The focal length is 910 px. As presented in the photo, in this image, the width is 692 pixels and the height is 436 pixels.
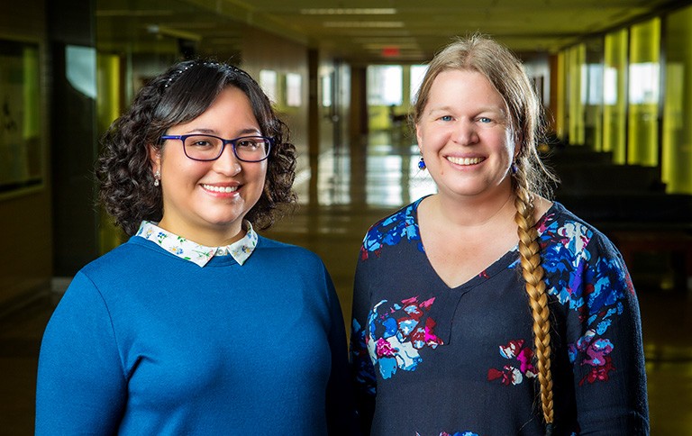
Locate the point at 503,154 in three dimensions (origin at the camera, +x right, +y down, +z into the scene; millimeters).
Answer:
(337, -136, 1957)

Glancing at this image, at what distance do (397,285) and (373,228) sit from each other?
204 millimetres

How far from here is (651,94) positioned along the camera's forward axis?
14.8 m

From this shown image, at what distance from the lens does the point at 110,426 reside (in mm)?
1761

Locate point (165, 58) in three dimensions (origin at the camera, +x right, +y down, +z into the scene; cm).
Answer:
(-204, -181, 1031)

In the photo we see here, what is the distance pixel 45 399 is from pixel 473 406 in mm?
861

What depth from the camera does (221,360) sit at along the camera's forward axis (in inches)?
70.1

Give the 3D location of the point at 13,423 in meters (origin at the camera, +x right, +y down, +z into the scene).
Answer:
(-1.93, 1.19, 5.28)

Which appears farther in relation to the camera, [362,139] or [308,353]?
[362,139]

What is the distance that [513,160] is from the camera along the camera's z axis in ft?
6.66

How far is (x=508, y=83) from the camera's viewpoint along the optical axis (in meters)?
1.95

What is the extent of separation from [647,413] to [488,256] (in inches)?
19.7

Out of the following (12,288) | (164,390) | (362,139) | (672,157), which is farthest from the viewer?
(362,139)

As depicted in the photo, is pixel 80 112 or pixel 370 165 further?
pixel 370 165

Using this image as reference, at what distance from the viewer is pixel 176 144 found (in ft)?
6.07

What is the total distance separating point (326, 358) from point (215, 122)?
55 cm

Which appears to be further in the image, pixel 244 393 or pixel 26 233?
pixel 26 233

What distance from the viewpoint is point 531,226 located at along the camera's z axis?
1968 millimetres

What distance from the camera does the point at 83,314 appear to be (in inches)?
68.1

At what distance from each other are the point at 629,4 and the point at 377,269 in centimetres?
1349

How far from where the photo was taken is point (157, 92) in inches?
74.0

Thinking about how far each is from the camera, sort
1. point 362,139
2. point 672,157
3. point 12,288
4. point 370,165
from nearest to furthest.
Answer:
point 12,288 < point 672,157 < point 370,165 < point 362,139

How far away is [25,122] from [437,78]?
24.0 ft
